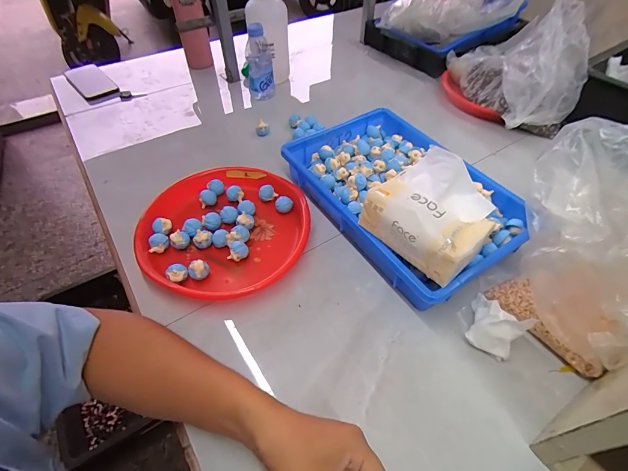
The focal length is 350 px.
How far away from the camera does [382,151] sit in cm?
60.4

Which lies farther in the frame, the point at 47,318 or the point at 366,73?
the point at 366,73

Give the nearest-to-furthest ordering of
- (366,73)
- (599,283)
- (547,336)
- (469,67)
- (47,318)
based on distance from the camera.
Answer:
(47,318) < (599,283) < (547,336) < (469,67) < (366,73)

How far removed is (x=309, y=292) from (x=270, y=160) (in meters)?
0.531

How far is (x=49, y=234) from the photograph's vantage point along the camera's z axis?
144.9 centimetres

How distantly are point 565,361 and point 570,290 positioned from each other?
89 millimetres

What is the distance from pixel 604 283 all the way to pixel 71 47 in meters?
2.505

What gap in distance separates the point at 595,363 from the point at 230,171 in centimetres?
56.4

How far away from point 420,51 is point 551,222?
25.55 inches

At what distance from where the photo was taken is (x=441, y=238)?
392 millimetres

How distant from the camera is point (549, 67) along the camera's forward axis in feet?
1.982

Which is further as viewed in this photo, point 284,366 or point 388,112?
point 388,112

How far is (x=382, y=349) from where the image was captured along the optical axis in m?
0.435

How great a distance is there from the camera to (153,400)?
1.140ft

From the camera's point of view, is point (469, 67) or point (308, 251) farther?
point (469, 67)

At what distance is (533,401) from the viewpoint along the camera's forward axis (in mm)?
397

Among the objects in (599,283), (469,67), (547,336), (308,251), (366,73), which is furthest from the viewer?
(366,73)

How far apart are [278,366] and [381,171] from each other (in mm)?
342

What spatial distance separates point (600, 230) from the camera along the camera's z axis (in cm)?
35.4

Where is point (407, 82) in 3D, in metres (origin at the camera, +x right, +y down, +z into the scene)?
(0.224, -0.366, 0.822)

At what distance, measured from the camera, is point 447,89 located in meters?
0.811

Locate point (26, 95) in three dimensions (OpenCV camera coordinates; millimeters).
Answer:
(-1698, -824, 2051)

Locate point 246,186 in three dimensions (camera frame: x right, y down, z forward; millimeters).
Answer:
(-116, -86, 602)
